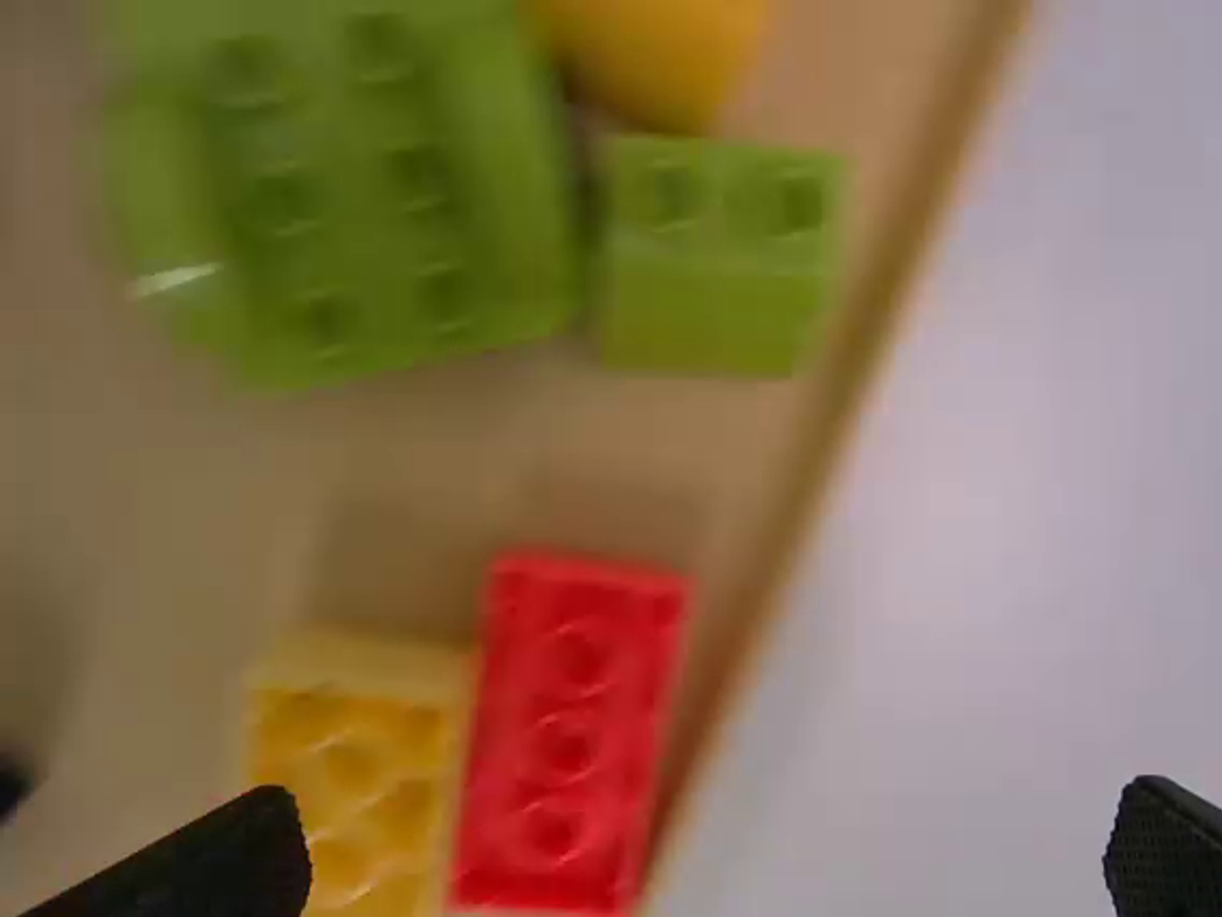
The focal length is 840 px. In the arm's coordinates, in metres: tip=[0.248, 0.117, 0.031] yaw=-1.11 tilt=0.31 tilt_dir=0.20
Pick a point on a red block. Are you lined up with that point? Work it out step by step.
Red block: pixel (573, 730)
Going straight down, the gripper lands at: (684, 669)
Gap right in the image ≈ -0.021 m
Gap up in the image ≈ -0.010 m
Image right, in the arm's axes = (cos(yaw), sin(yaw)) = (cos(-1.11), sin(-1.11)) = (0.445, -0.896)
Image up, in the arm's axes = (-sin(yaw), cos(yaw)) = (0.896, 0.445)
Move = gap right × image right + gap up × image up = -0.021 × (0.445, -0.896) + (-0.010) × (0.896, 0.445) = (-0.018, 0.014) m
New position = tip + move = (0.248, 0.117) + (-0.018, 0.014) = (0.230, 0.131) m
Distance to move = √((-0.018)² + 0.014²) = 0.023 m
Lined up (within 0.02 m)? 0.023 ≥ 0.02, so no
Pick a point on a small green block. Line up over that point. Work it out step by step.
Small green block: pixel (721, 261)
Going straight down, the gripper lands at: (684, 669)
Gap right in the image ≈ 0.005 m
Gap up in the image ≈ 0.068 m
Image right, in the arm's axes = (cos(yaw), sin(yaw)) = (cos(-1.11), sin(-1.11)) = (0.445, -0.896)
Image up, in the arm's axes = (-sin(yaw), cos(yaw)) = (0.896, 0.445)
Move = gap right × image right + gap up × image up = 0.005 × (0.445, -0.896) + 0.068 × (0.896, 0.445) = (0.063, 0.026) m
New position = tip + move = (0.248, 0.117) + (0.063, 0.026) = (0.311, 0.143) m
Distance to move = √(0.063² + 0.026²) = 0.068 m
Lined up already (within 0.02 m)? 0.068 ≥ 0.02, so no
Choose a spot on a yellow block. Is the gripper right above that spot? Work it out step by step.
Yellow block: pixel (356, 808)
Going straight down, the gripper lands at: (684, 669)
Gap right in the image ≈ -0.054 m
Gap up in the image ≈ -0.016 m
Image right, in the arm's axes = (cos(yaw), sin(yaw)) = (cos(-1.11), sin(-1.11)) = (0.445, -0.896)
Image up, in the arm's axes = (-sin(yaw), cos(yaw)) = (0.896, 0.445)
Move = gap right × image right + gap up × image up = -0.054 × (0.445, -0.896) + (-0.016) × (0.896, 0.445) = (-0.038, 0.041) m
New position = tip + move = (0.248, 0.117) + (-0.038, 0.041) = (0.210, 0.158) m
Distance to move = √((-0.038)² + 0.041²) = 0.056 m
Lined up (within 0.02 m)? 0.056 ≥ 0.02, so no
